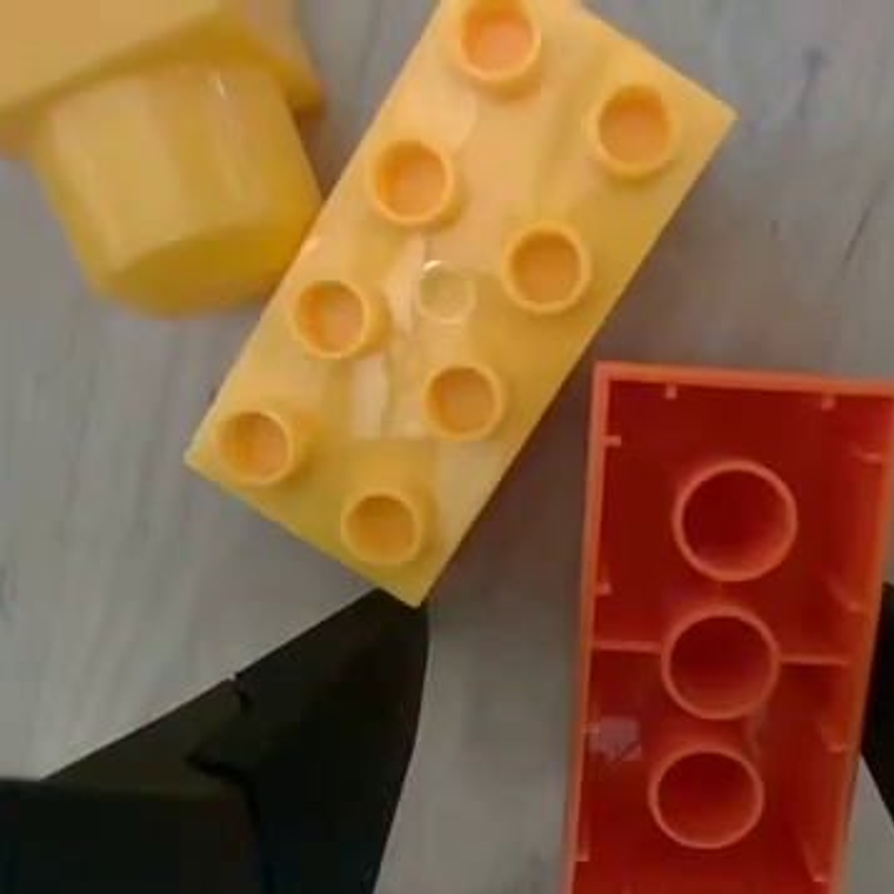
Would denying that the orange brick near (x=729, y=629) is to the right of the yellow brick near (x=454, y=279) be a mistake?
Yes
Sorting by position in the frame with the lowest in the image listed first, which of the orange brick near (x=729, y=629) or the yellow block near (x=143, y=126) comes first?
The orange brick
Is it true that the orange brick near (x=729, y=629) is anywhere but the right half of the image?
No
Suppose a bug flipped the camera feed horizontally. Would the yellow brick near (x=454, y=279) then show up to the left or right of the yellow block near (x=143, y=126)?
Left
